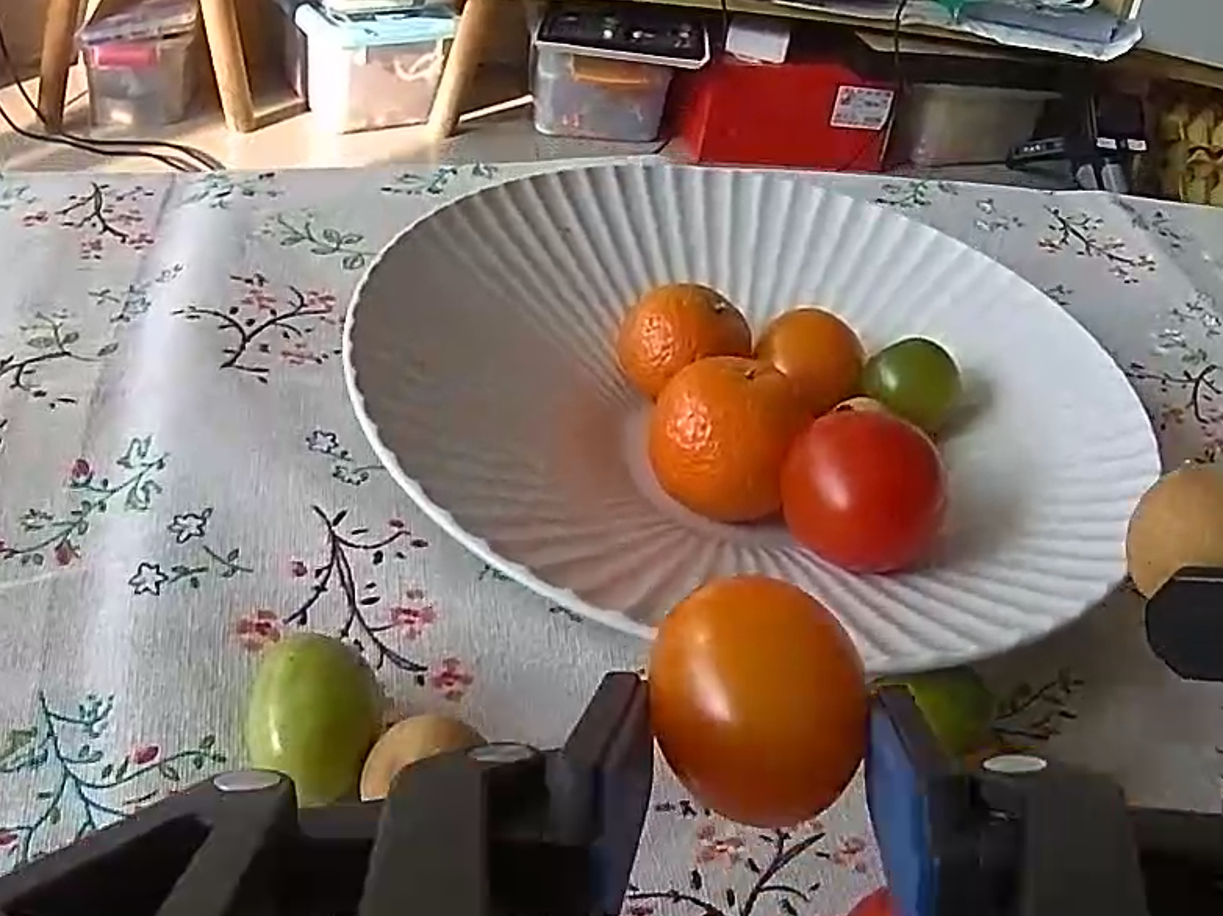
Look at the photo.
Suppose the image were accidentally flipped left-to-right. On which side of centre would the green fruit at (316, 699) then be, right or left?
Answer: right
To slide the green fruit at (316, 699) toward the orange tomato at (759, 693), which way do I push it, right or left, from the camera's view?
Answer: right
